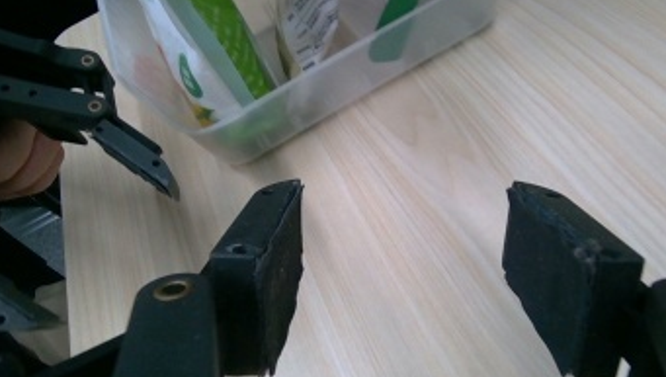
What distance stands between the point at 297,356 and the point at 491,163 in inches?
5.78

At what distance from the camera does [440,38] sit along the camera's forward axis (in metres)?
0.267

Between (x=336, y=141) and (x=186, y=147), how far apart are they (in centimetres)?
11.6

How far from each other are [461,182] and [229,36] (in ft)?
0.500

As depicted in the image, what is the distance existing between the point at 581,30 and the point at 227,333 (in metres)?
0.289

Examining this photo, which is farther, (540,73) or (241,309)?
(540,73)

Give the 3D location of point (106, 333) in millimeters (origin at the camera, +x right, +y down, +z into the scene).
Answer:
(-132, 84, 258)

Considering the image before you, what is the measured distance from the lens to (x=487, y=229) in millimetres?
217

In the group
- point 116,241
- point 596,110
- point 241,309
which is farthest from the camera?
point 116,241

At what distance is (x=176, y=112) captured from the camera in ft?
0.902

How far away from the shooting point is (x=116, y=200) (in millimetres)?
312

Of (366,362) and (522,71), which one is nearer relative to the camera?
(366,362)

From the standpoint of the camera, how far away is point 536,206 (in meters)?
0.088

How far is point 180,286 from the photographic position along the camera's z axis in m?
0.070

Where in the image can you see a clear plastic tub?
(340, 79)

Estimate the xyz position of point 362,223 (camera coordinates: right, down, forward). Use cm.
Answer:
(1.7, 2.0, 24.2)

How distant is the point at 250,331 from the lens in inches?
2.86

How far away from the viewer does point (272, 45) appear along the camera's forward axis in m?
0.342
